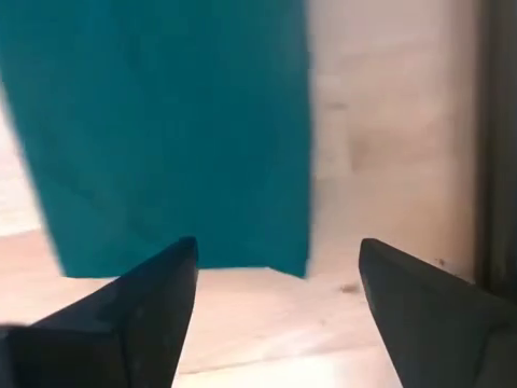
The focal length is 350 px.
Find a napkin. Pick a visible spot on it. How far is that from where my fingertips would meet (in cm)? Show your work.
Where the fingertips would meet: at (280, 251), depth ≈ 10.9 cm
Napkin: at (163, 129), depth ≈ 14.2 cm
Ahead = object depth - fingertip depth = 14.2 - 10.9 = 3.3 cm
Right of the fingertips ≈ -4.5 cm
Down from the fingertips ≈ -4.4 cm
Total distance = √(ahead² + right² + down²) = √(3.3² + (-4.5)² + (-4.4)²) = 7.1 cm
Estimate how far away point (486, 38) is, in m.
0.128
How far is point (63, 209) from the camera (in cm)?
15.4
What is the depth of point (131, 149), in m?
0.145
